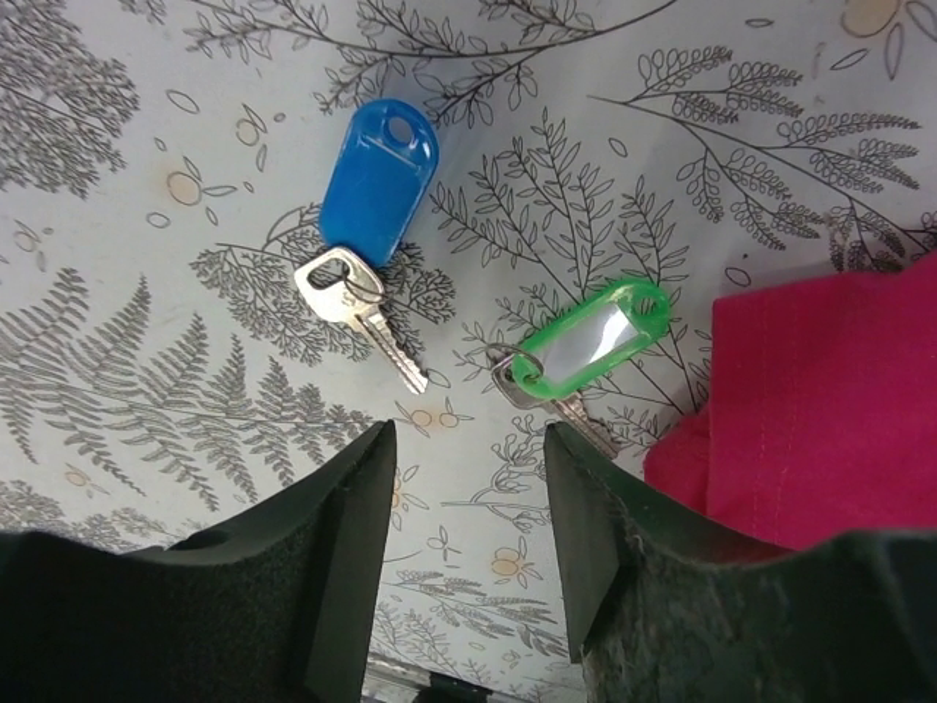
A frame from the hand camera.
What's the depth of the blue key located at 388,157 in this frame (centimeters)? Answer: 13.4
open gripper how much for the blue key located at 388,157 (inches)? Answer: 0.8
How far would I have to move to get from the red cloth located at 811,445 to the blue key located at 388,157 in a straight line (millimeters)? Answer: 127
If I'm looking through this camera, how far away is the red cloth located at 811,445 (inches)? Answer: 5.7
